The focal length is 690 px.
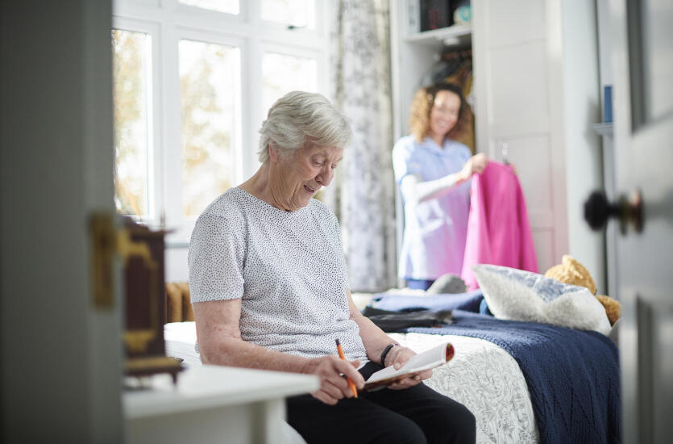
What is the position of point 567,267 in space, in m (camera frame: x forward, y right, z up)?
(2.72, 0.92, -0.18)

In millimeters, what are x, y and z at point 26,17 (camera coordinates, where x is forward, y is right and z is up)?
(565, -256, 168)

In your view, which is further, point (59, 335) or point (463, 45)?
point (463, 45)

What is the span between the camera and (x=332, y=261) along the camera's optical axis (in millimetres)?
1651

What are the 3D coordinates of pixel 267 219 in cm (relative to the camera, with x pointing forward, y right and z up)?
(158, -16, 1)

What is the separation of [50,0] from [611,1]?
85 centimetres

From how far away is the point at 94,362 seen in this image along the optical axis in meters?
0.58

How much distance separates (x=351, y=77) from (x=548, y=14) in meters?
1.18

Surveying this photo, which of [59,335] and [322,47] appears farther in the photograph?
[322,47]

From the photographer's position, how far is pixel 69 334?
0.57 metres

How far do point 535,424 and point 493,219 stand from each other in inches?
62.3

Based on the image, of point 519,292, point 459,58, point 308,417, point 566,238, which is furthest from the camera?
point 459,58

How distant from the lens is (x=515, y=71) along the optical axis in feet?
11.9

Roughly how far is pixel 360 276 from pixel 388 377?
9.25 feet

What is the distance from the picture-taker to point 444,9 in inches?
160

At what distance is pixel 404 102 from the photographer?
4.06 m

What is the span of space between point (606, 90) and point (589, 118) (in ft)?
0.57

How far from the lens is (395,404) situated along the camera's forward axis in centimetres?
154

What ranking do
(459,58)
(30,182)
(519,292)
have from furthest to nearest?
(459,58) > (519,292) > (30,182)

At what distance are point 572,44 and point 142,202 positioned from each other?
232 centimetres

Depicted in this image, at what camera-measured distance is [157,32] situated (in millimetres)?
3447

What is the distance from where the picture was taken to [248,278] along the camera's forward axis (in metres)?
1.47

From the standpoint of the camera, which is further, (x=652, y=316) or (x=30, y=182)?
(x=652, y=316)
